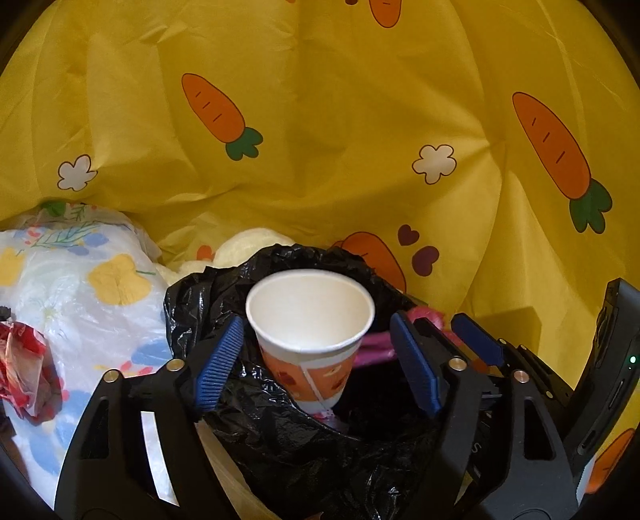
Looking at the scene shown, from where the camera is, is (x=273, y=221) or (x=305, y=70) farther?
(x=273, y=221)

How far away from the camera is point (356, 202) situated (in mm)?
363

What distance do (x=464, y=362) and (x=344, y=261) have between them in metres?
0.23

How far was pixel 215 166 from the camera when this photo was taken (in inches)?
13.74

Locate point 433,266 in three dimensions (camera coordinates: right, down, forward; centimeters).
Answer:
(19.0, 1.9, 37.0)

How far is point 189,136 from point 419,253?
416 mm

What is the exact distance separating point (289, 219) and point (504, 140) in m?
0.37

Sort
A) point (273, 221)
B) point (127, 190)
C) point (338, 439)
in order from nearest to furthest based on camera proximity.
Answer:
point (338, 439), point (127, 190), point (273, 221)

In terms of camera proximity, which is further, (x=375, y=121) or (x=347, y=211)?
(x=347, y=211)

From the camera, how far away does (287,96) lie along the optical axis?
0.835ft

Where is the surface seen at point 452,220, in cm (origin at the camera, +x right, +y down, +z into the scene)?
(20.5, -5.2, 32.9)

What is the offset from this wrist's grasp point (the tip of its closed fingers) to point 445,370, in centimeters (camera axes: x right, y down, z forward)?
(4.2, 0.3, -6.5)

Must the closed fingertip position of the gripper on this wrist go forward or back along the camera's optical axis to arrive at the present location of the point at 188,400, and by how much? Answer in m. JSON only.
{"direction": "back", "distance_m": 0.070}

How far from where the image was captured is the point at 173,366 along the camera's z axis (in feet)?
0.23

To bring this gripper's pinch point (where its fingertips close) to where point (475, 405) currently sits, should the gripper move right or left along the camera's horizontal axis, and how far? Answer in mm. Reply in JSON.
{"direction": "right", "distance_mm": 45}

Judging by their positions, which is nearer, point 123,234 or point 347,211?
point 123,234

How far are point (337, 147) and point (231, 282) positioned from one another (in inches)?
10.03

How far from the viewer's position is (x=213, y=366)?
0.08 m

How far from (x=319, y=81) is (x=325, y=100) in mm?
31

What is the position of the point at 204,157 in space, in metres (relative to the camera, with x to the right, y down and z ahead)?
(-0.180, -0.156, 0.336)

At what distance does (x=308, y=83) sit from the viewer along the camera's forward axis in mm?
269

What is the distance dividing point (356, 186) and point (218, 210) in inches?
9.94

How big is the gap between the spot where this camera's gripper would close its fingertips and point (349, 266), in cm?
17.0

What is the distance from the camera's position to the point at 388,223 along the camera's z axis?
381mm

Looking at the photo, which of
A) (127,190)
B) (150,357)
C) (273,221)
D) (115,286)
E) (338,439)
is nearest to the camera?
(338,439)

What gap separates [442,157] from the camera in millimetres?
297

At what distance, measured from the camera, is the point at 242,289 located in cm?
17.7
